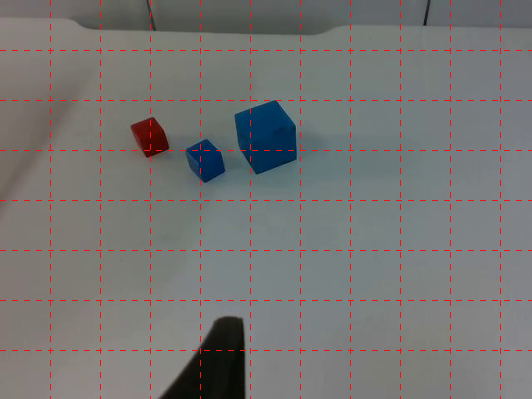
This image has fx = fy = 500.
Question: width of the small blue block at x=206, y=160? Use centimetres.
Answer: 4cm

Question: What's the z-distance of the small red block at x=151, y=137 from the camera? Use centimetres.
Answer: 56cm

